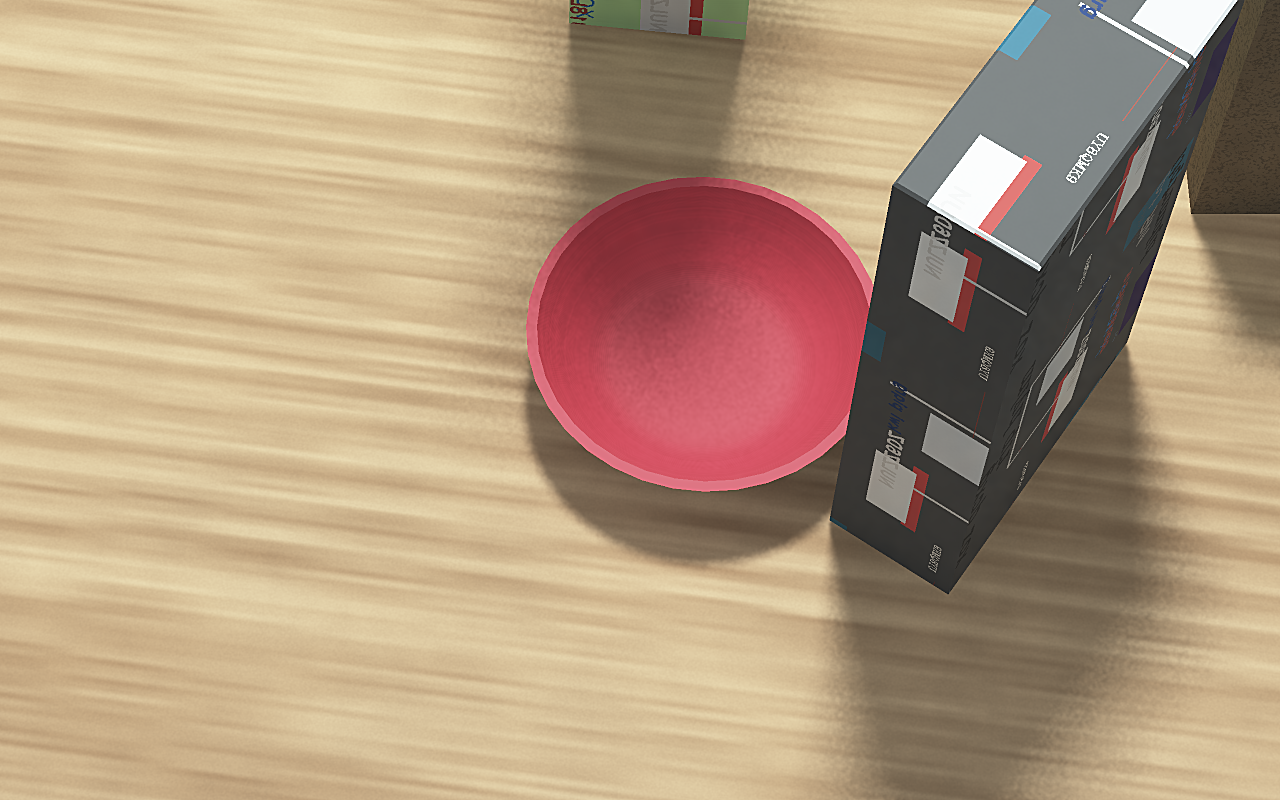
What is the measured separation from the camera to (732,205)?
89.4cm

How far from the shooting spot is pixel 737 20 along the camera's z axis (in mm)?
933

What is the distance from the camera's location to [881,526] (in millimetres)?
853

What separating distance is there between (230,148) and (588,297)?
0.385 feet

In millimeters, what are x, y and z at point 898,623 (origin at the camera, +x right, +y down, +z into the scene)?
(70, 60, 858)

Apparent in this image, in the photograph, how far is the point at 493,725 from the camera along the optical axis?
2.760 ft

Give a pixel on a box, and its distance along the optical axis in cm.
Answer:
(1018,266), 70.7 cm

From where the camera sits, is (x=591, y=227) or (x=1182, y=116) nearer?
(x=1182, y=116)

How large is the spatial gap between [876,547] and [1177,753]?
0.319 feet

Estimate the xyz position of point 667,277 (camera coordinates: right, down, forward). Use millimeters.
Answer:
(8, -35, 899)

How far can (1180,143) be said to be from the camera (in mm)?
782

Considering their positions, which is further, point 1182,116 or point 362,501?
point 362,501

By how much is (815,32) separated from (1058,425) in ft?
0.499

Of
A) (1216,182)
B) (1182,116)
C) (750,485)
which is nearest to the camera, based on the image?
(1182,116)

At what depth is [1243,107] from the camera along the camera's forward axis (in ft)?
2.850

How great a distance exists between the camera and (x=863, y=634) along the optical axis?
33.70 inches

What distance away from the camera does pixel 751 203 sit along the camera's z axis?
35.12 inches

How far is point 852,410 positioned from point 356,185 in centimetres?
18.4
